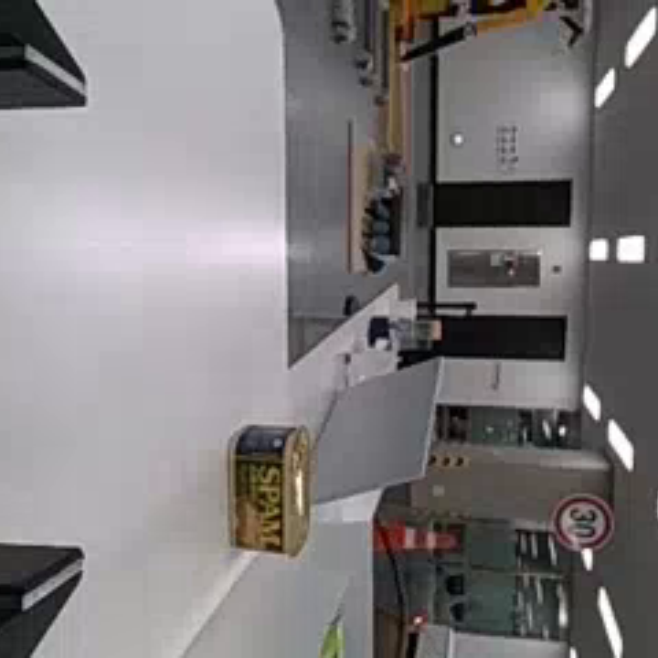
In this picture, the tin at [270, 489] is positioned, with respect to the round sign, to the left.
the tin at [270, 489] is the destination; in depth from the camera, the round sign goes closer
